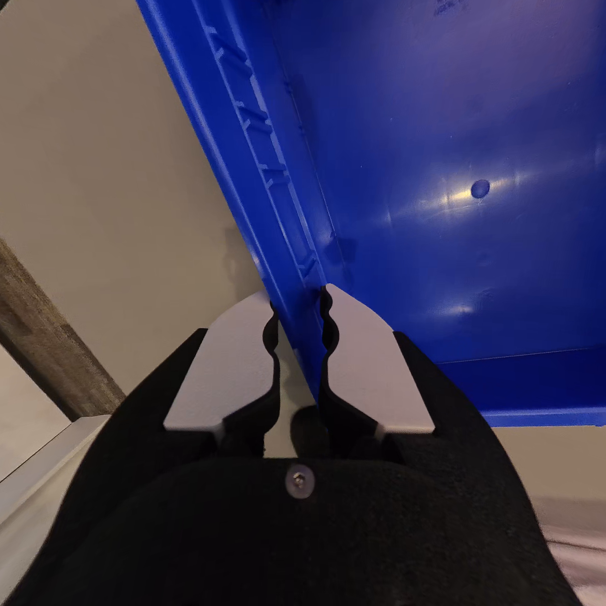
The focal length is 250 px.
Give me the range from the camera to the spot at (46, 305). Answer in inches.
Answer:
59.0 inches
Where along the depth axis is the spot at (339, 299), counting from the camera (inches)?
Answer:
4.4 inches
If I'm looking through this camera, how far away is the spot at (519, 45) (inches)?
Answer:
4.9 inches
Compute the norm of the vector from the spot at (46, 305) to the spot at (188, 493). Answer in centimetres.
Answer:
207.8 centimetres
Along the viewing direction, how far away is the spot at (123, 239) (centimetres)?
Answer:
23.8 centimetres
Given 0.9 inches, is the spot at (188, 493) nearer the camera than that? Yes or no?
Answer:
no
